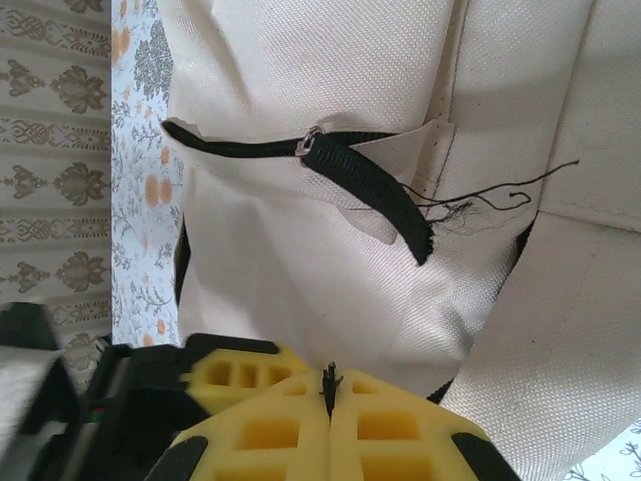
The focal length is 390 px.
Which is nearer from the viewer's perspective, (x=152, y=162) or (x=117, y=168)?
(x=152, y=162)

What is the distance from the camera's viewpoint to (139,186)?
0.49 m

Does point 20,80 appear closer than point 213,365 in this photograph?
No

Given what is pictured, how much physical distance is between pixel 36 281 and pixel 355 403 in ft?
2.24

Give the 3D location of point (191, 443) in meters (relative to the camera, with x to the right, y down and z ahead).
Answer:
(-0.021, 0.032, 0.061)

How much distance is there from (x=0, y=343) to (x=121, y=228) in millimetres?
496

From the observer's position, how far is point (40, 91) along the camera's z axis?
54.8 centimetres

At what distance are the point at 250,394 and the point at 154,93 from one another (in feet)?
1.33

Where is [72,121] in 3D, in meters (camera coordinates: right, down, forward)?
(-0.377, -0.178, 0.582)

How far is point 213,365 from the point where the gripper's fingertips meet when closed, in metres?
0.07

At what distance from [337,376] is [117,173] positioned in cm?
55.5

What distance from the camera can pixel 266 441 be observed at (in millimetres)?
73

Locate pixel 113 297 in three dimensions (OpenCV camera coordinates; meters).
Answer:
(-0.317, 0.086, 0.587)

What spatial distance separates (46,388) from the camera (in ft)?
0.34

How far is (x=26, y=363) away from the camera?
95mm

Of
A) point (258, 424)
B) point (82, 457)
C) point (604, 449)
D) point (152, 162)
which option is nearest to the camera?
point (258, 424)

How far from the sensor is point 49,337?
102mm

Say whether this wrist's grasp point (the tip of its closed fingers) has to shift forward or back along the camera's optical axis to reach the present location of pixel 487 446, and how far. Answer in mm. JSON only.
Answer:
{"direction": "back", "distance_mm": 34}

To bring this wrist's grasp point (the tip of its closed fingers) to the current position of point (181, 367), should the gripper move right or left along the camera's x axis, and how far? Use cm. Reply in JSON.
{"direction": "left", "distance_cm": 5.6}

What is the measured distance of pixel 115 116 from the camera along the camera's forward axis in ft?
1.75

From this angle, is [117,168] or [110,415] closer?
[110,415]

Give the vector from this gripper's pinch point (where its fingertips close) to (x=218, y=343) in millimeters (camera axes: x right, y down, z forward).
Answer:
(-44, 7, 68)

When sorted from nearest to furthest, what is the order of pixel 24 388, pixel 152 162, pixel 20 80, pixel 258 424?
pixel 258 424 < pixel 24 388 < pixel 152 162 < pixel 20 80

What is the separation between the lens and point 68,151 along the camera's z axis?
58.6 cm

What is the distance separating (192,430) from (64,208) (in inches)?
25.85

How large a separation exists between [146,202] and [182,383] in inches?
15.04

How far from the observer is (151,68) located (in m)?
0.44
